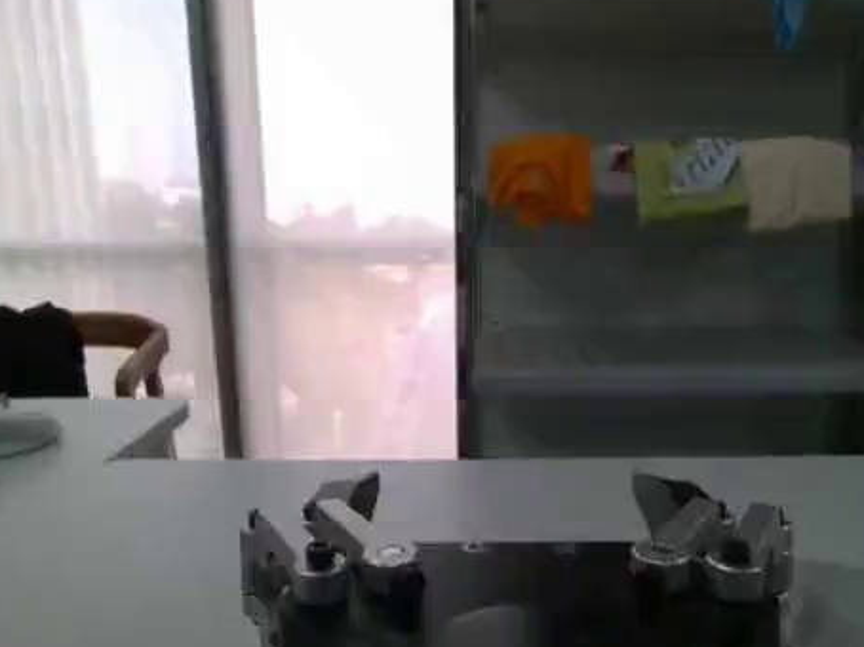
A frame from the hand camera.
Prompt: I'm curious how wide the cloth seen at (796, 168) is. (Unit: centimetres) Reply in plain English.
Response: In reality, the cloth seen at (796, 168) is 19 cm wide.

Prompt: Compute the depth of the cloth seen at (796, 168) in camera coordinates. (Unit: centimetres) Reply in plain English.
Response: The distance between the lens and the cloth seen at (796, 168) is 110 cm.

